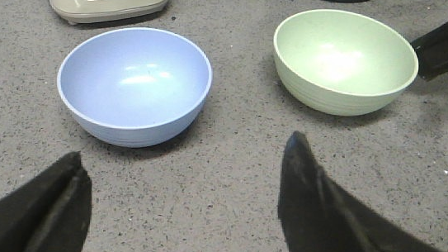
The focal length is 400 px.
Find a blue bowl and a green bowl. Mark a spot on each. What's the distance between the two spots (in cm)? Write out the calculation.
Blue bowl: pixel (133, 84), depth ≈ 40.7 cm
Green bowl: pixel (342, 62), depth ≈ 44.6 cm
Difference across the image ≈ 22.6 cm
Depth difference = 44.6 − 40.7 = 3.9 cm
Straight-line distance = √(difference across the image² + depth difference²) = √(22.6² + 3.9²) = 22.9 cm
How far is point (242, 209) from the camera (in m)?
0.324
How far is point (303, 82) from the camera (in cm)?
35.8
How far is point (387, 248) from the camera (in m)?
0.071
